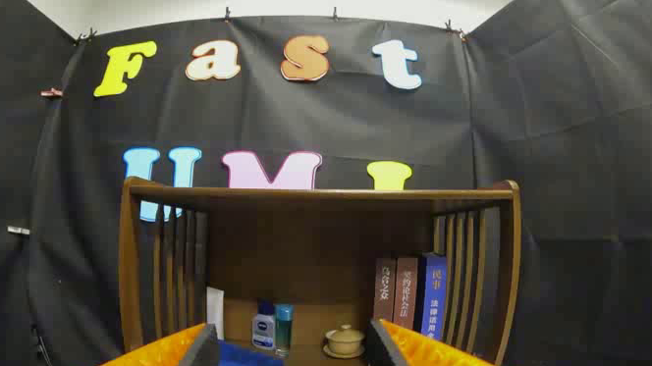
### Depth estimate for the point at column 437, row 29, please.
134.8 cm

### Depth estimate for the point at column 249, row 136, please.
115.0 cm

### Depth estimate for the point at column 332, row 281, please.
70.7 cm

